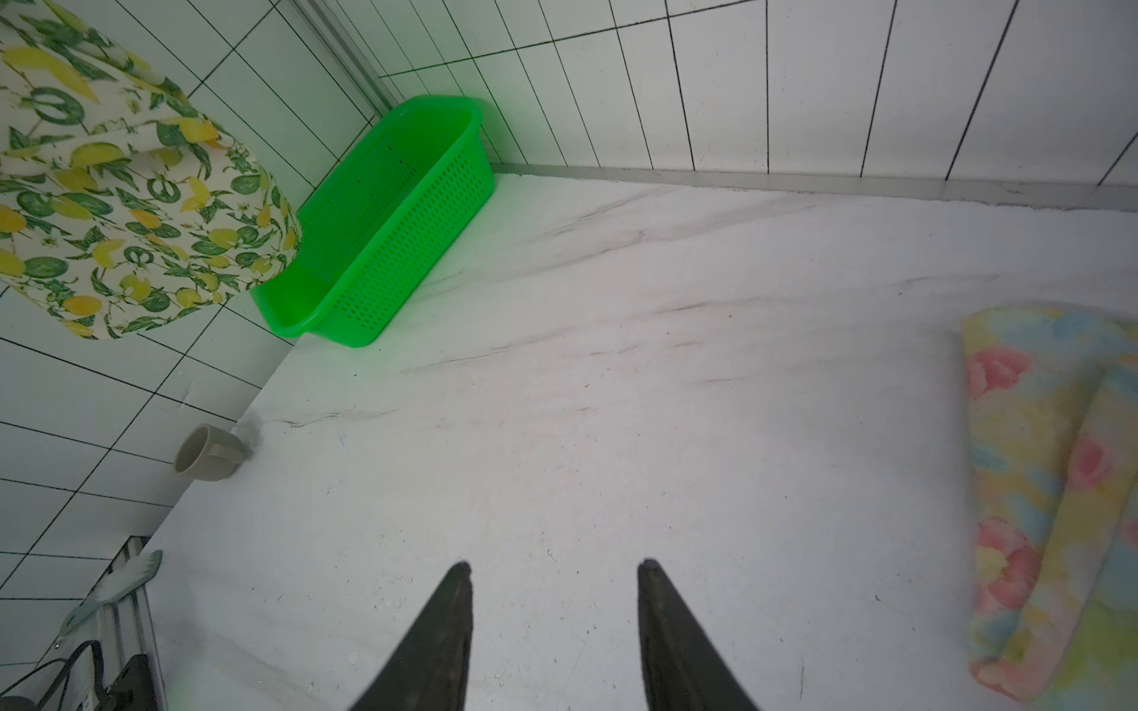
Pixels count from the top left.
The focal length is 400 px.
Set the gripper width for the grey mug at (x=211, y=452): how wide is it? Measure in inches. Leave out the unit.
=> 3.0
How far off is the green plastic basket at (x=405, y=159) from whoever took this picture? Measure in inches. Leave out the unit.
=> 26.1
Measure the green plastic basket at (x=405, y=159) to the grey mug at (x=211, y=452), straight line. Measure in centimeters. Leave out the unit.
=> 48.9
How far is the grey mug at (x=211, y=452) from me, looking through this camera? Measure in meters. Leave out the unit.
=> 0.508
